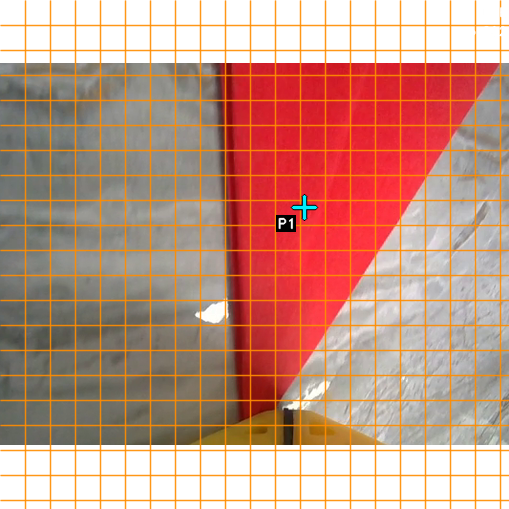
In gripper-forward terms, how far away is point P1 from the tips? 0.012 meters.
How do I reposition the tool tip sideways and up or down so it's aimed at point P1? Right by 0.004 meters, up by 0.053 meters.
